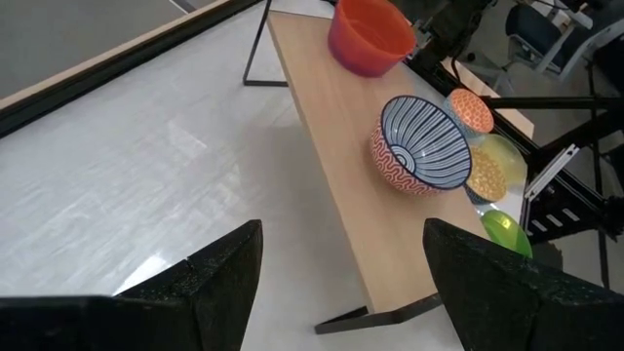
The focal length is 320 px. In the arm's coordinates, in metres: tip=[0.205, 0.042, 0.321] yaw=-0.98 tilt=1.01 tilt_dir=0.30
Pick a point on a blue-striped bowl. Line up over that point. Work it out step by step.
Blue-striped bowl: pixel (421, 146)
Where the gripper would land: (207, 341)
Error right in the image ≈ 0.189 m
Error up in the image ≈ 0.202 m
Image right, in the arm's axes = (cos(yaw), sin(yaw)) = (cos(-0.98), sin(-0.98)) = (0.557, -0.830)
Image up, in the arm's axes = (-sin(yaw), cos(yaw)) = (0.830, 0.557)
Move = error right × image right + error up × image up = 0.189 × (0.557, -0.830) + 0.202 × (0.830, 0.557) = (0.273, -0.044) m
New position = tip + move = (0.205, 0.042) + (0.273, -0.044) = (0.478, -0.002) m
Length of the move = √(0.273² + (-0.044)²) = 0.277 m
Lined up already (within 0.02 m)? 0.277 ≥ 0.02, so no
